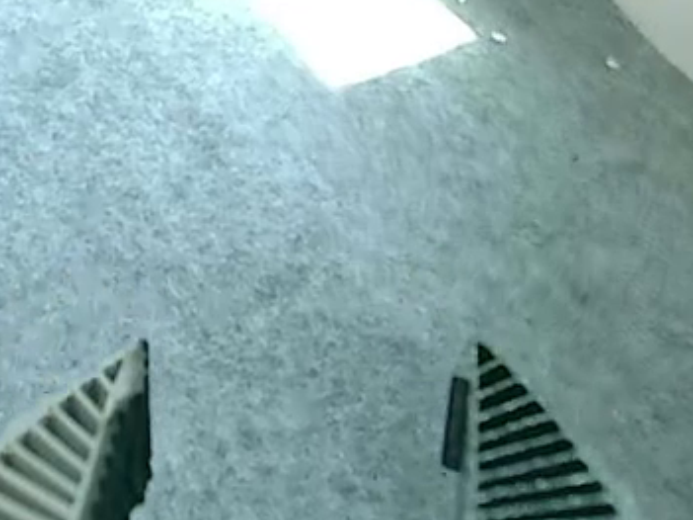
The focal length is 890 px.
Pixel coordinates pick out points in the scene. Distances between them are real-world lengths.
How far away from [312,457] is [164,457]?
4.3 cm

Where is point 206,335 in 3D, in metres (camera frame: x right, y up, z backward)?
(-0.044, -0.024, -0.278)

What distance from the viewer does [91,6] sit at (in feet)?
1.311

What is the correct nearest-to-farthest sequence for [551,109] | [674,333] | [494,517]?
1. [494,517]
2. [674,333]
3. [551,109]

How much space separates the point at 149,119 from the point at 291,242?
8.2cm

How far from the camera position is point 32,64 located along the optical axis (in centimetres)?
35.3

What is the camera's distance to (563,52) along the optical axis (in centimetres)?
52.7

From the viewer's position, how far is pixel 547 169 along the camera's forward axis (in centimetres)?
42.5

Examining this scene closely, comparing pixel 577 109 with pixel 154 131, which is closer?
pixel 154 131

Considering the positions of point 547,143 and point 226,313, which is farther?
point 547,143

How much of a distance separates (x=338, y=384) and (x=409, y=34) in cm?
26.1

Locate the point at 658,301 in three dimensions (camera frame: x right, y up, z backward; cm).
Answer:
(12.4, -1.6, -37.5)

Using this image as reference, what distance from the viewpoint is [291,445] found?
0.257 metres

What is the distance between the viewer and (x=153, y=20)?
0.408 metres

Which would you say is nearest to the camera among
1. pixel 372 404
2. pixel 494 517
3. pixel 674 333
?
pixel 494 517

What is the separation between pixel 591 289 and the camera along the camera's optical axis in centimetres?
36.6

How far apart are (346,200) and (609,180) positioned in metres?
0.149

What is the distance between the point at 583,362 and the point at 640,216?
117mm

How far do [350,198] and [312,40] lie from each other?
126mm

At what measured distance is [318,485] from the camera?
9.90 inches

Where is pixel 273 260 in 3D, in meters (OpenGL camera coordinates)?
(-0.026, 0.000, -0.314)

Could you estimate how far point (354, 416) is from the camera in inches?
10.78

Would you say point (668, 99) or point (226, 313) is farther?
point (668, 99)
